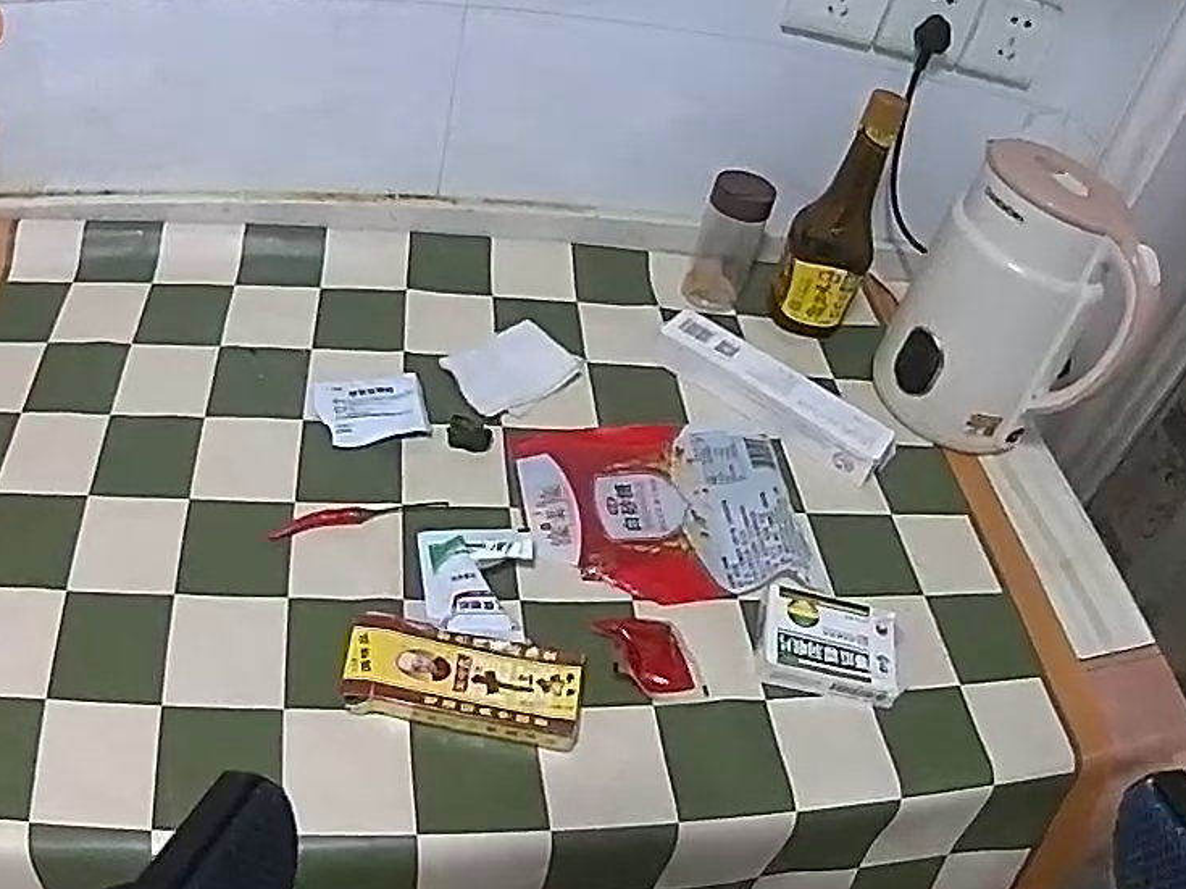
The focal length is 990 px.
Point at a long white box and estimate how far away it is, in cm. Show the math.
Position in the image: (775, 391)
Edge pixels: (659, 331), (882, 465)
Size in pixels = √((882 - 659)² + (465 - 331)²) = 260 px
Actual size ≈ 22.0 cm
Distance = focal length · actual size / size in pixels = 990 · 22.0 / 260 = 83.8 cm
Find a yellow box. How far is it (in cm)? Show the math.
Position in the image: (463, 670)
Edge pixels: (342, 657), (581, 706)
Size in pixels = √((581 - 342)² + (706 - 657)²) = 244 px
Actual size ≈ 14.5 cm
Distance = focal length · actual size / size in pixels = 990 · 14.5 / 244 = 58.8 cm
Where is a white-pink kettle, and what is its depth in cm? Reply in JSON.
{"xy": [1009, 299], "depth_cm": 74.9}
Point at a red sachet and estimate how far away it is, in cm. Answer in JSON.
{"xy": [646, 649], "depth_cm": 63.2}
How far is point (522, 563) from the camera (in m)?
0.65
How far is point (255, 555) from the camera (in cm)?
59.6
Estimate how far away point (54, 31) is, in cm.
60.8
